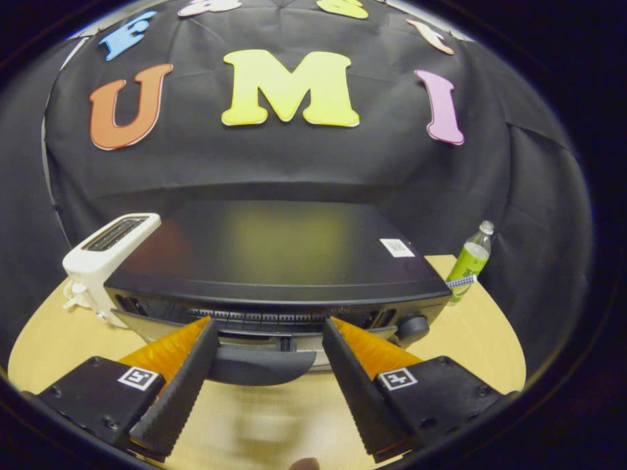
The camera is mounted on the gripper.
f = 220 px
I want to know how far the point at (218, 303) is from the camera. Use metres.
0.135 m
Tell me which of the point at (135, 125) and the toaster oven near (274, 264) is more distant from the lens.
The point at (135, 125)
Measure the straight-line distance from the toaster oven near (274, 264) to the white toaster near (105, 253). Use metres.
0.258 m
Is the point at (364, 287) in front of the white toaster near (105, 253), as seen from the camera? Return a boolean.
True
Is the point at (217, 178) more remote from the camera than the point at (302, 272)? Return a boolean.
True
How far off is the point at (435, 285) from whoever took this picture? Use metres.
0.172 m
